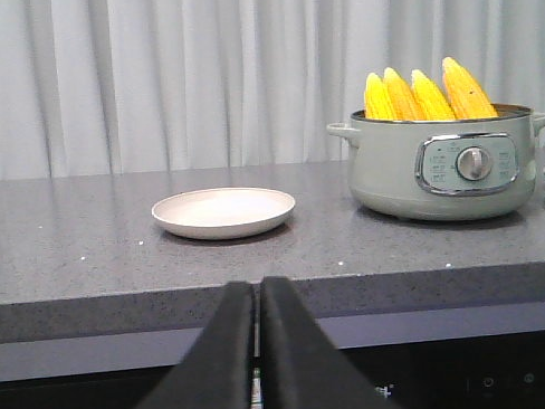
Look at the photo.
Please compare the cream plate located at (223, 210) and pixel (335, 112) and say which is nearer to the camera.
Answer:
The cream plate located at (223, 210)
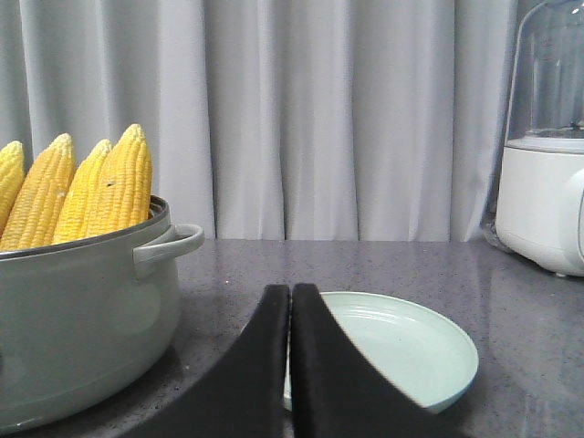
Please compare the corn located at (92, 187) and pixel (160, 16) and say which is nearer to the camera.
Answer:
The corn located at (92, 187)
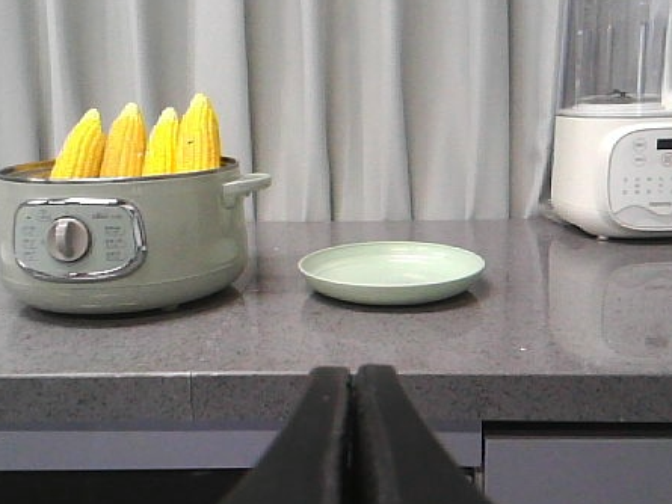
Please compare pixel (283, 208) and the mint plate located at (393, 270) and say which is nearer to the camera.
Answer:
The mint plate located at (393, 270)
